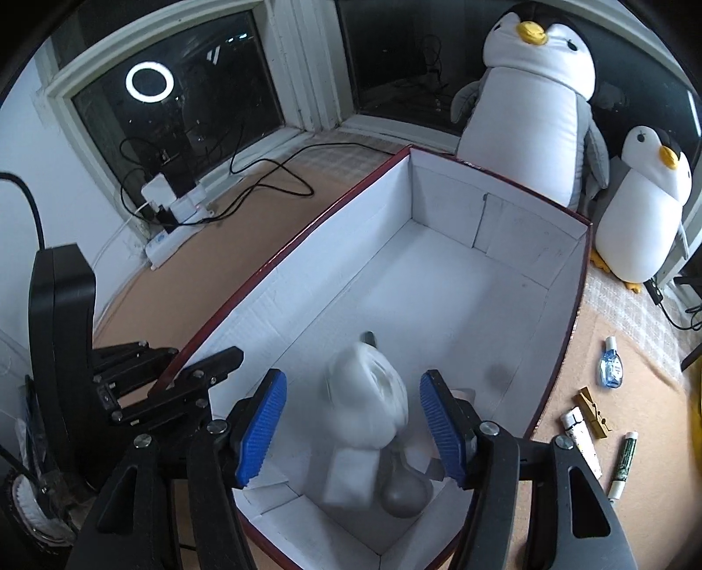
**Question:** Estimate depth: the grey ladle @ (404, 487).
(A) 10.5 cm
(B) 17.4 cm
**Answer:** (B) 17.4 cm

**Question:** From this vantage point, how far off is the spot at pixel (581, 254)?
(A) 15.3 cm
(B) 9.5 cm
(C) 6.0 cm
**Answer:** (A) 15.3 cm

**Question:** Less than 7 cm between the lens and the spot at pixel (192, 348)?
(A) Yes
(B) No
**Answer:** (B) No

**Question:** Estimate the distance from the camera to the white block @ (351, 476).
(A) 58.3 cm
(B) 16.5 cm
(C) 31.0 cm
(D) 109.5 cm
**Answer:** (B) 16.5 cm

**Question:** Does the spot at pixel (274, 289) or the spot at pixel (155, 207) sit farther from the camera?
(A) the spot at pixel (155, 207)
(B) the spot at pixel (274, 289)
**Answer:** (A) the spot at pixel (155, 207)

